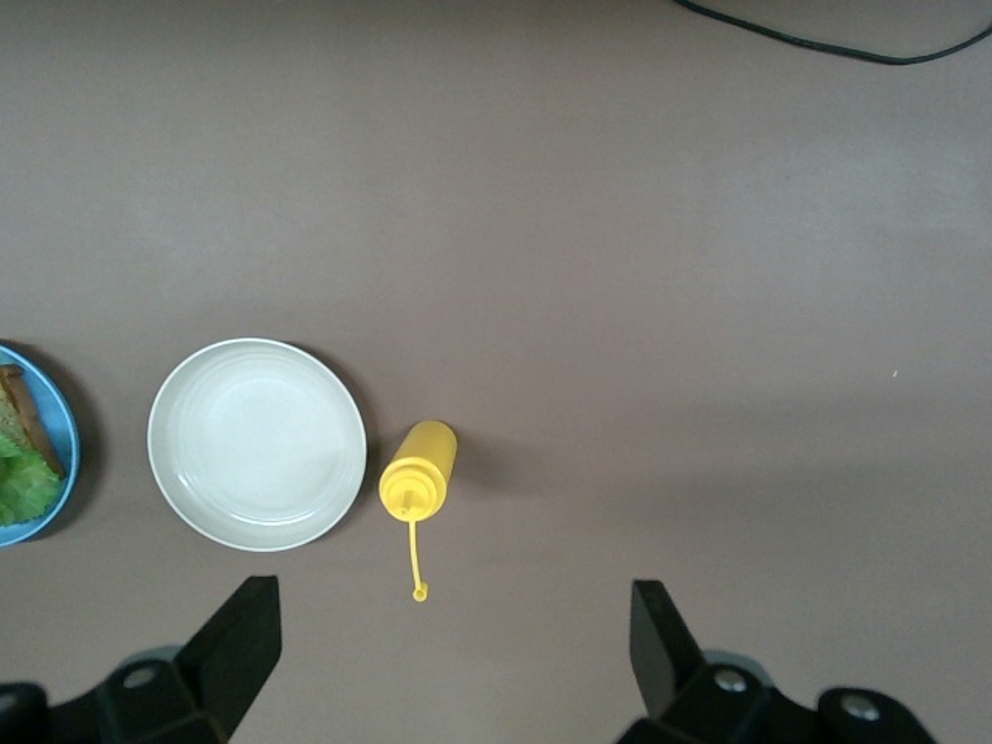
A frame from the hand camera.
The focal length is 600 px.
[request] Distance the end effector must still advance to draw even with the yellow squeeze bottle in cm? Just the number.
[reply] 24.6
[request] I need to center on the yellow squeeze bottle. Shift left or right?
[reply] left
